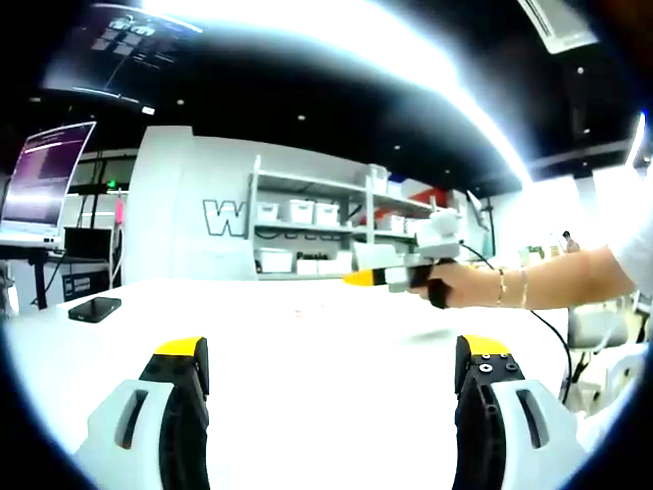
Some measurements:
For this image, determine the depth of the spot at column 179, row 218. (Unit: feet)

7.3 feet

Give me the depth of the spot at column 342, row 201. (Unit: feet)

10.8 feet

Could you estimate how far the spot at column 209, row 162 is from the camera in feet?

8.1 feet

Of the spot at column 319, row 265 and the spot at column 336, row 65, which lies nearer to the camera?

the spot at column 336, row 65

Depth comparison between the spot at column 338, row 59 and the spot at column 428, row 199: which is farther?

the spot at column 428, row 199

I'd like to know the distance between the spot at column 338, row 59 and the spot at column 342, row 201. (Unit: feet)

6.9 feet

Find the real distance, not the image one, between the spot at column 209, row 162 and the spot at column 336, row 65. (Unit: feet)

6.6 feet

